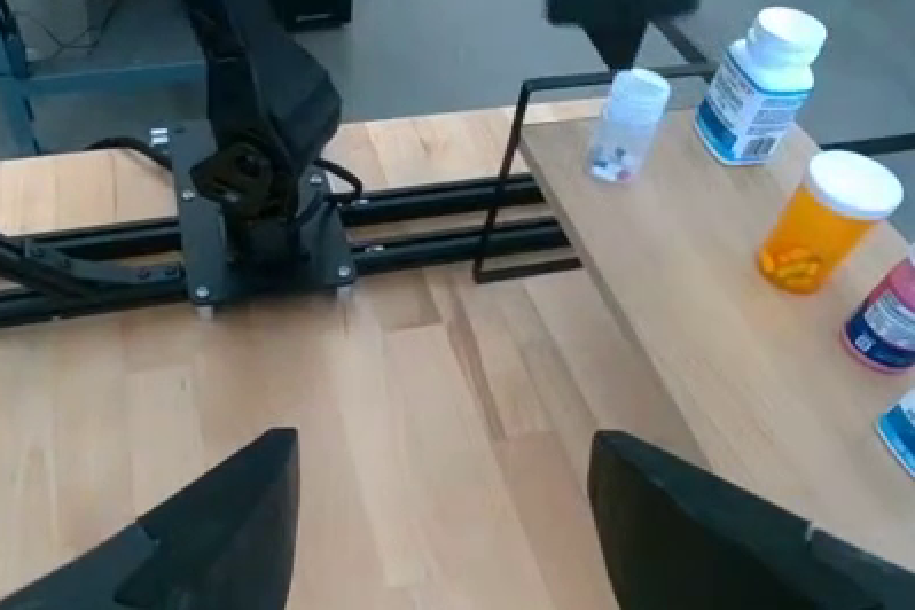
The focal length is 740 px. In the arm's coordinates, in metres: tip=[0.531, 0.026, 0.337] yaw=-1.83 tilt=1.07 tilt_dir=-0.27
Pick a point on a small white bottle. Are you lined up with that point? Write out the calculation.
Small white bottle: at (636, 106)
Going straight down, the gripper lands: below the image
Error right in the image ≈ 0.141 m
Error up in the image ≈ 0.323 m
Image right, in the arm's axes = (cos(yaw), sin(yaw)) = (cos(-1.83), sin(-1.83)) = (-0.256, -0.967)
Image up, in the arm's axes = (-sin(yaw), cos(yaw)) = (0.967, -0.256)
Move = error right × image right + error up × image up = 0.141 × (-0.256, -0.967) + 0.323 × (0.967, -0.256) = (0.276, -0.219) m
Goal = tip + move = (0.531, 0.026) + (0.276, -0.219) = (0.807, -0.193) m
Distance to move = √(0.276² + (-0.219)²) = 0.352 m
Lined up (within 0.02 m)? 0.352 ≥ 0.02, so no
